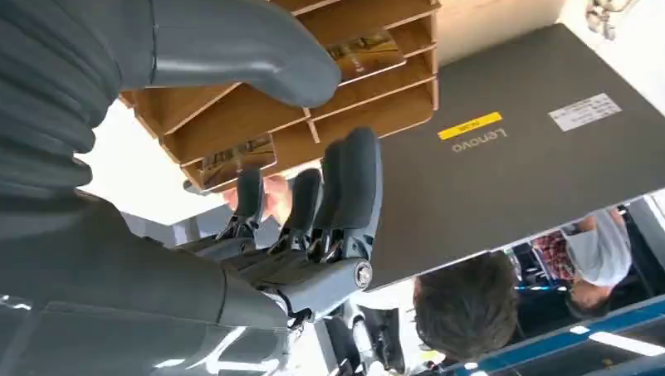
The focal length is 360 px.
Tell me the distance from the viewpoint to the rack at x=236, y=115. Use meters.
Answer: about 0.268 meters
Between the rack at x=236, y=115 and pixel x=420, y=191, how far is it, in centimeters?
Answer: about 20.9 centimeters
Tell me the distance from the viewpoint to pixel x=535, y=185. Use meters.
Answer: about 0.355 meters
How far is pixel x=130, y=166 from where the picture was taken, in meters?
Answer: about 0.473 meters
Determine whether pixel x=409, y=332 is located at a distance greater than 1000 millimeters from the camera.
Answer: yep
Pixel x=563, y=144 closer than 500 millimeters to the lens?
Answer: yep
